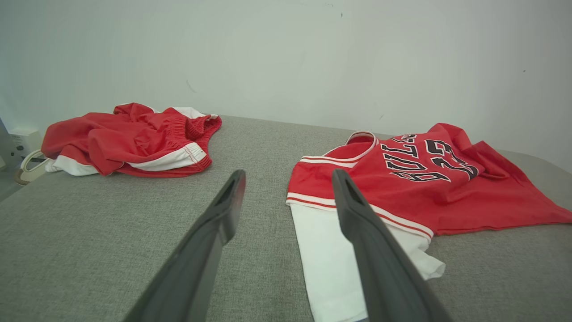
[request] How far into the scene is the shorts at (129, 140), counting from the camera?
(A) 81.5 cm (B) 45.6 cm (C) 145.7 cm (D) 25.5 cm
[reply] (D)
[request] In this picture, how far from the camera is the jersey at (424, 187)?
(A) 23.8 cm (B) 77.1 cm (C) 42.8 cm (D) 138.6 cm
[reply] (A)
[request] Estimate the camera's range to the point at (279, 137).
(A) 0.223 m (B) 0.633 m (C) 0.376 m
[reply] (C)
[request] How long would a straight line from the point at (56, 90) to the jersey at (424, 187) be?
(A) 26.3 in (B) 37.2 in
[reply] (B)
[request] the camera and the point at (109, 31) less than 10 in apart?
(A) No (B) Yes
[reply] (A)
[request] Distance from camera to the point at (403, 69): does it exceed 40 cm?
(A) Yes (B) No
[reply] (A)
